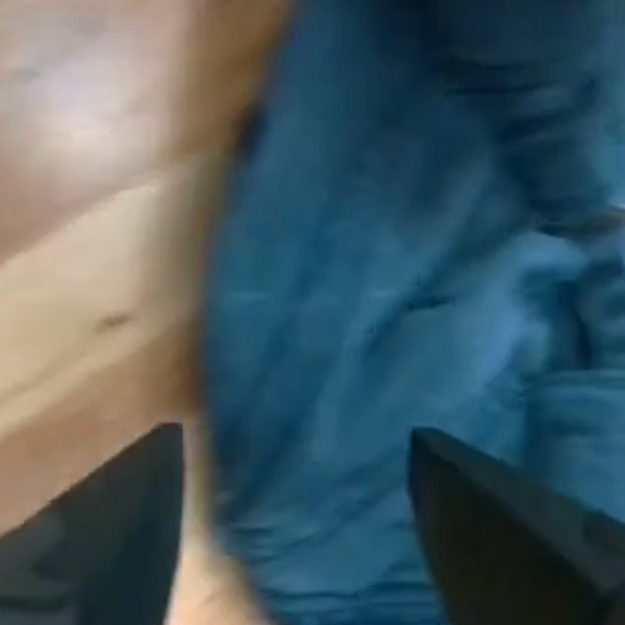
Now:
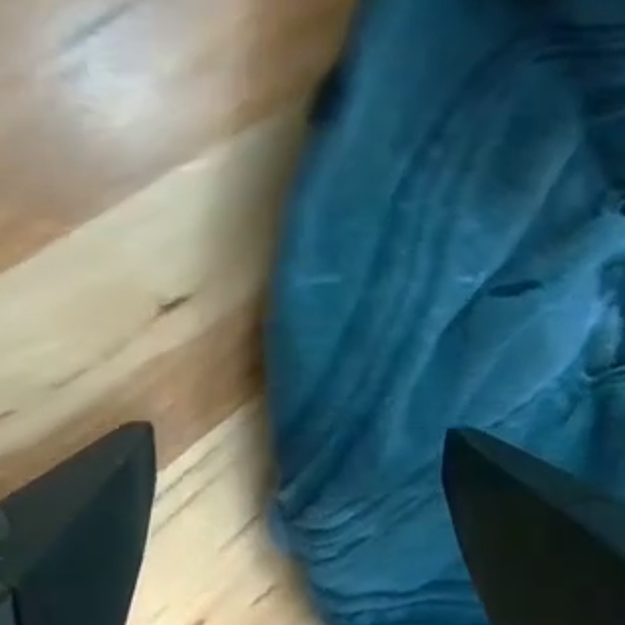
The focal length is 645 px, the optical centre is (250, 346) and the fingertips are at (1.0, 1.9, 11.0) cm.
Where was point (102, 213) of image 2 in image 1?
[45, 237]
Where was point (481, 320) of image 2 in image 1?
[405, 332]
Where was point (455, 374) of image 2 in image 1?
[383, 382]
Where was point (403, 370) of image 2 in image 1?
[330, 379]
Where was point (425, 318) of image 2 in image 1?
[347, 331]
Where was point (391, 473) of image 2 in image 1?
[327, 475]
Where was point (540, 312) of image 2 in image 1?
[464, 324]
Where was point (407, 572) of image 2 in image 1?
[351, 572]
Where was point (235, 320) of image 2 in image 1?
[172, 337]
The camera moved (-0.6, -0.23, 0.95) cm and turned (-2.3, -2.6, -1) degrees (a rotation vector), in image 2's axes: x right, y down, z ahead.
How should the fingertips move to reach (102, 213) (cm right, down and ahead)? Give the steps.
Match in image 1: (45, 237)
Lens distortion: small
With the camera's turn undone = (45, 237) rotated by (2.3, 2.6, 1) degrees = (77, 208)
Shift in x = 77 - 102 = -25 px
Pixels from centre = 77 - 250 = -173 px
Depth = (focal length × move right - pixels from centre × move ahead) / shift = (645 × (-0.6) - (-173) × 0.95) / (-25) = (-387 - (-164.35)) / (-25) = -222.65 / (-25) = 8.9 cm
Right of the camera = (x - centre x) × depth / focal length = (102 - 250) × 8.9 / 645 = -2.0 cm
Down from the camera = (y - centre y) × depth / focal length = (213 - 346) × 8.9 / 645 = -1.8 cm
Offset = (right, down, depth) - fingertips = (-2.0, -1.8, 8.9) - (1.0, 1.9, 11.0) = (-3.0, -3.7, -2.1) cm
Would closing now pinch that exact spot? no
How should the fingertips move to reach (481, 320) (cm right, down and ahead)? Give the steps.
Match in image 1: (405, 332)
Lens distortion: small
With the camera's turn undone = (405, 332) rotated by (2.3, 2.6, 1) degrees = (437, 309)
Shift in x = 437 - 481 = -44 px
Pixels from centre = 437 - 250 = 187 px
Depth = (focal length × move right - pixels from centre × move ahead) / shift = (645 × (-0.6) - 187 × 0.95) / (-44) = (-387 - 177.65) / (-44) = -564.65 / (-44) = 12.8 cm
Right of the camera = (x - centre x) × depth / focal length = (481 - 250) × 12.8 / 645 = 4.6 cm
Down from the camera = (y - centre y) × depth / focal length = (320 - 346) × 12.8 / 645 = -0.5 cm
Offset = (right, down, depth) - fingertips = (4.6, -0.5, 12.8) - (1.0, 1.9, 11.0) = (3.6, -2.4, 1.8) cm
Would closing now pinch that exact spot? no
